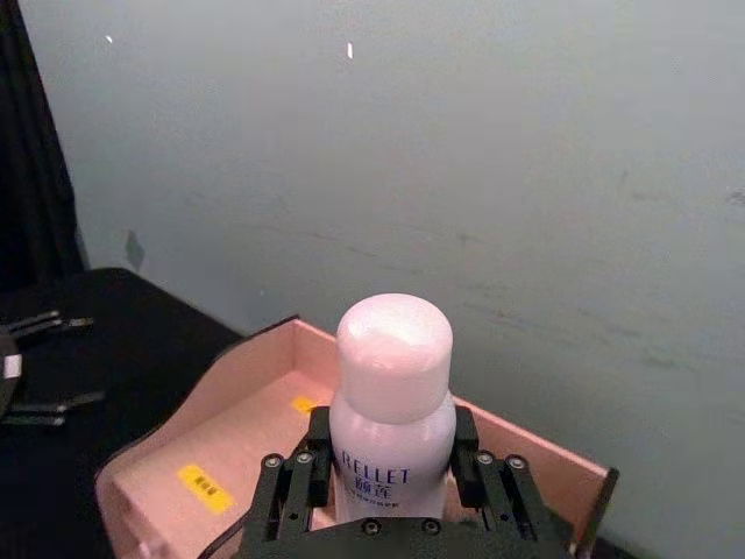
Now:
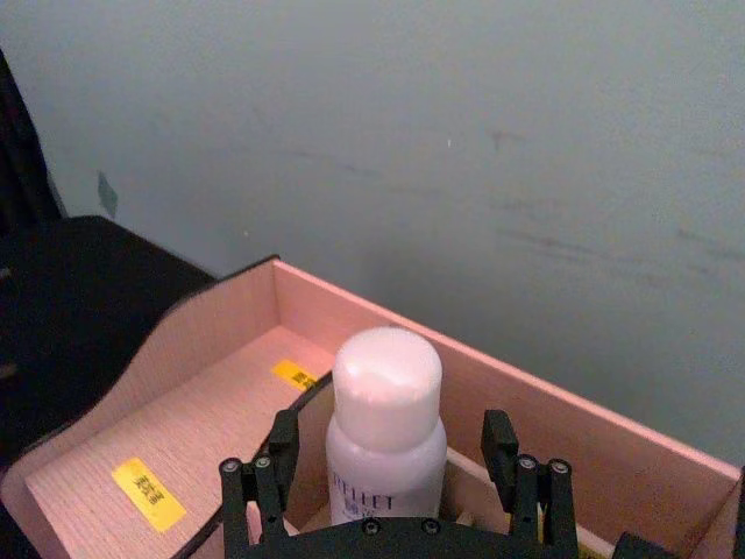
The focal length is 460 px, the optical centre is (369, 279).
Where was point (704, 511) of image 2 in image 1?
[588, 500]
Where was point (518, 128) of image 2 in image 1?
[477, 234]
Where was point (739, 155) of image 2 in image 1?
[615, 265]
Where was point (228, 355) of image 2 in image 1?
[256, 392]
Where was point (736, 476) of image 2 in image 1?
[604, 475]
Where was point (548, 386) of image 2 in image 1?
[491, 416]
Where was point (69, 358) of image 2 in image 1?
[108, 393]
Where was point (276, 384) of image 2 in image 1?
[295, 415]
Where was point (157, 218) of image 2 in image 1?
[180, 275]
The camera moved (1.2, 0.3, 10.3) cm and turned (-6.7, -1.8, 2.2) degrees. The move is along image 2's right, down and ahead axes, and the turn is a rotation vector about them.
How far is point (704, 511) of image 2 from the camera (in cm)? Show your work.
Match in image 1: (588, 500)
Lens distortion: small
Corrected for the turn = (588, 500) rotated by (6.7, 1.8, -2.2) degrees = (602, 431)
Parallax in x = 602 − 704 = -102 px
Pixels from centre = 602 − 369 = 233 px
Depth = (focal length × move right − pixels from centre × move ahead) ÷ parallax = (460 × 1.2 − 233 × 10.3) ÷ (-102) = (552 − 2399.9) ÷ (-102) = -1847.9 ÷ (-102) = 18.1 cm
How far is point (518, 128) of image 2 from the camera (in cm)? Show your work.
Match in image 1: (477, 234)
Lens distortion: small
Corrected for the turn = (477, 234) rotated by (6.7, 1.8, -2.2) degrees = (492, 174)
Parallax in y = 174 − 128 = 46 px
Pixels from centre = 174 − 279 = -105 px
Depth = (focal length × move down − pixels from centre × move ahead) ÷ parallax = (460 × 0.3 − (-105) × 10.3) ÷ 46 = (138 − (-1081.5)) ÷ 46 = 1219.5 ÷ 46 = 26.5 cm
